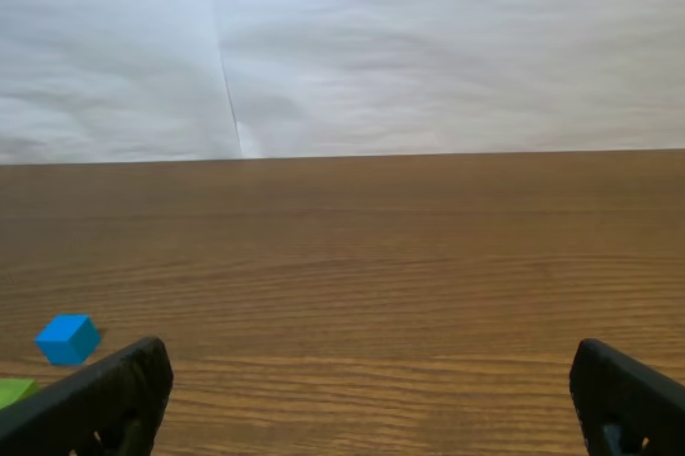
jaw tips to the blue cube at (67, 337) forward along the approach axis: 155 millimetres
left or right from the jaws to the blue cube at (67, 337): Left
